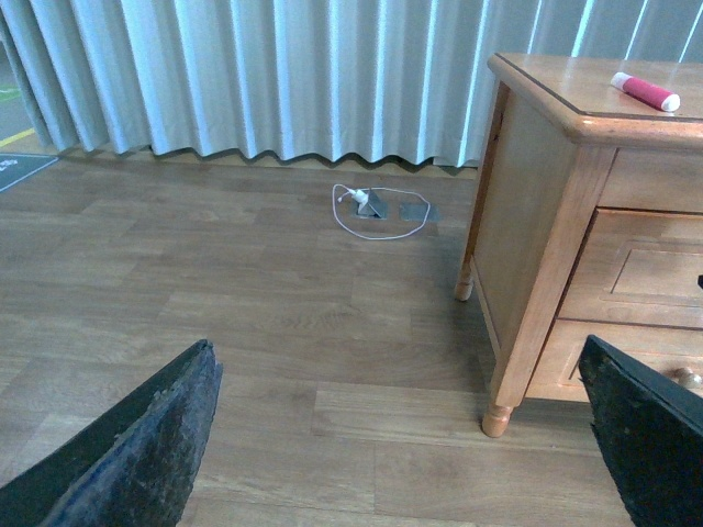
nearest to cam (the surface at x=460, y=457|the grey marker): not found
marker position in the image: x=647, y=91
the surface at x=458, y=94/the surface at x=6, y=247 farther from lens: surface at x=458, y=94
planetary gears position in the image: not in frame
